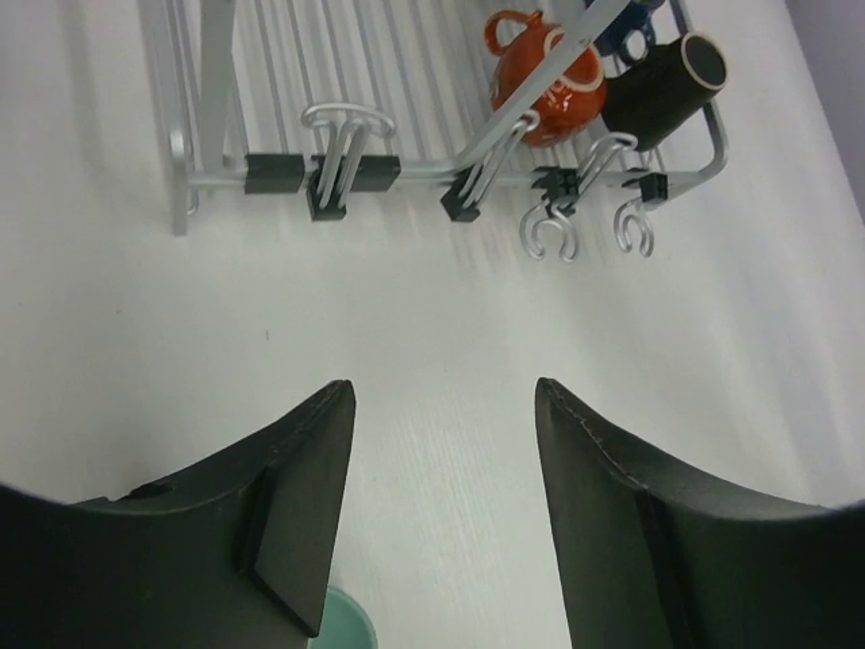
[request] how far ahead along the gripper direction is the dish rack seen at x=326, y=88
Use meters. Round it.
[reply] 0.31 meters along the approach axis.
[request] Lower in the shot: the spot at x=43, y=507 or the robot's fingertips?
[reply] The spot at x=43, y=507 is lower in the shot.
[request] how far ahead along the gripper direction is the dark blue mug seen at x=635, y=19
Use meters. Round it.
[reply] 0.38 meters along the approach axis.
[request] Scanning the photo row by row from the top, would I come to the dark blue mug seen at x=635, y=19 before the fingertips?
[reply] Yes.
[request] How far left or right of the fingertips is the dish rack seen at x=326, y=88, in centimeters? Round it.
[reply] 9 centimeters to the left, more or less.
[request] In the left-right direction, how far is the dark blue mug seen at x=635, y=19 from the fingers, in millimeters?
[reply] My estimate is 155 millimeters to the right.
